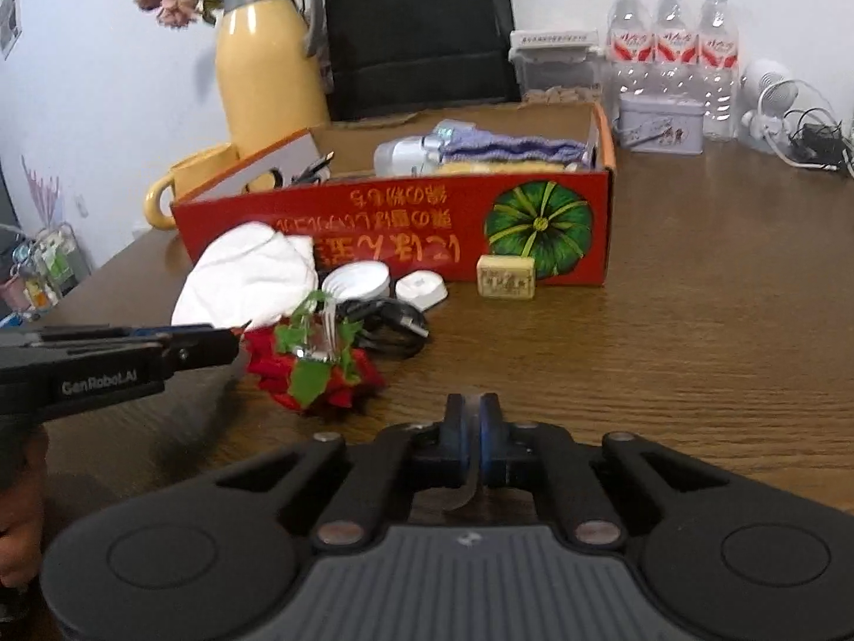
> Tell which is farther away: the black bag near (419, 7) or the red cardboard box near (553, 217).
black bag
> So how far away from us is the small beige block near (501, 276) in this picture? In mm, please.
242
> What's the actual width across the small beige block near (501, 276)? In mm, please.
32
